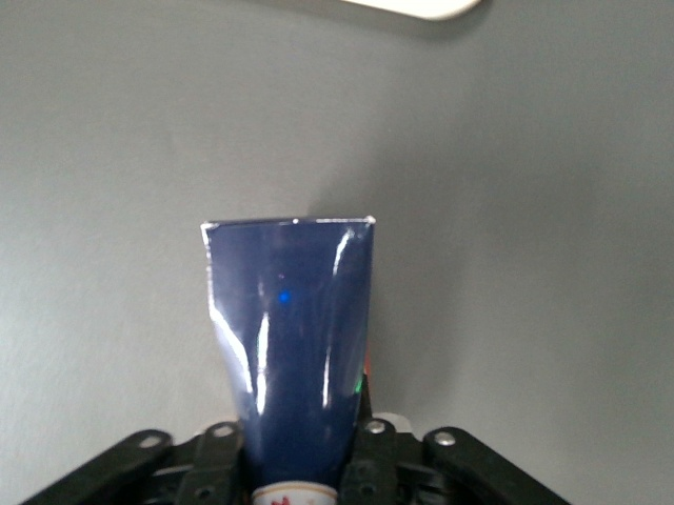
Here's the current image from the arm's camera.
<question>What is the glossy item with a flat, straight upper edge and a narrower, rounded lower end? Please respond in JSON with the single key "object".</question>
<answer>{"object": "tube"}</answer>
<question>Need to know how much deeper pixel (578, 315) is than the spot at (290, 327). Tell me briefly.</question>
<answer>Around 16.3 cm deeper.</answer>
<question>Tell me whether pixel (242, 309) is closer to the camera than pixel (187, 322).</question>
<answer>yes</answer>
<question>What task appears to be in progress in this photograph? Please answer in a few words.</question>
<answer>Gripping a dark blue tube</answer>
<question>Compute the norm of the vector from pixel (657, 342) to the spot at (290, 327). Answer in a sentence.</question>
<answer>They're about 27.5 cm apart.</answer>
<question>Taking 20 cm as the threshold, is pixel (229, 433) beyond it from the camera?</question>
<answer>no</answer>
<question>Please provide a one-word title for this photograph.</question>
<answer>Grasp</answer>
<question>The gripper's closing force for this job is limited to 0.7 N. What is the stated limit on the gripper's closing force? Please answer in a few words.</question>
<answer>0.7 N</answer>
